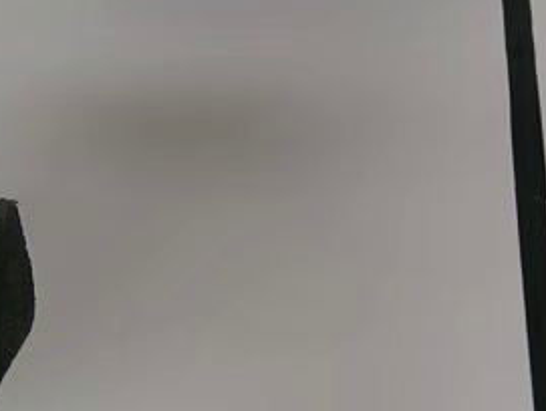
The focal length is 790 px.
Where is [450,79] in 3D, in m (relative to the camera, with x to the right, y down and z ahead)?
(0.112, -0.080, 0.490)

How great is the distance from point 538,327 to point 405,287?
0.08 metres

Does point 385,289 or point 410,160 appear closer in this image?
point 385,289

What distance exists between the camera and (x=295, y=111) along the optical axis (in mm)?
490

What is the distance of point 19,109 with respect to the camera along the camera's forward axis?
50.7 cm

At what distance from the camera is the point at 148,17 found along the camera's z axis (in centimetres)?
52.6

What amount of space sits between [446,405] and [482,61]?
0.22 m

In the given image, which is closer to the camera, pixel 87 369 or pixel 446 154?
pixel 87 369

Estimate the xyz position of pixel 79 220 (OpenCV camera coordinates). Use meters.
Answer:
(-0.111, 0.008, 0.475)

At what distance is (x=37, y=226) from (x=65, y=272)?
0.04 meters

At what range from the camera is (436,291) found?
1.442ft

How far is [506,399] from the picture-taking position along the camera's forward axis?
414 mm

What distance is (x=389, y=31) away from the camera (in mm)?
507

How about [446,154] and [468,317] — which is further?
[446,154]

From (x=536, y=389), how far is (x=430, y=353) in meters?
0.06

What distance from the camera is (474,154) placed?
1.538 feet

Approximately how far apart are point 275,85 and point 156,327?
6.48 inches

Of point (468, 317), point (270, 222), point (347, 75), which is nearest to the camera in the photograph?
point (468, 317)

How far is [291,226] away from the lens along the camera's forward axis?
461 millimetres

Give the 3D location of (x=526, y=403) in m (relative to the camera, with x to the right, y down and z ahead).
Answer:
(0.135, 0.105, 0.412)

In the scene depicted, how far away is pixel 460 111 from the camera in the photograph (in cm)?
48.1

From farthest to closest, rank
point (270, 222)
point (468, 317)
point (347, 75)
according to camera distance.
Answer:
point (347, 75) → point (270, 222) → point (468, 317)

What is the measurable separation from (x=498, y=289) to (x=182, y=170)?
0.648 feet
